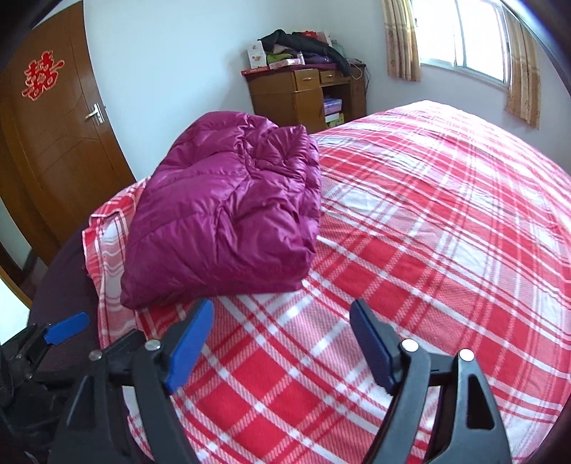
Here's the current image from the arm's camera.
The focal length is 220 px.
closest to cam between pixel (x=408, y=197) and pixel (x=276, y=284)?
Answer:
pixel (x=276, y=284)
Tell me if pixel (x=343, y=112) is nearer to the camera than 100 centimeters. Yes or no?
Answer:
no
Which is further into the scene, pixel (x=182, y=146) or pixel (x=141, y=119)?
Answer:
pixel (x=141, y=119)
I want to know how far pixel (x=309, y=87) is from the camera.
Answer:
146.1 centimeters
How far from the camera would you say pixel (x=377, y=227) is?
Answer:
24.2 centimeters
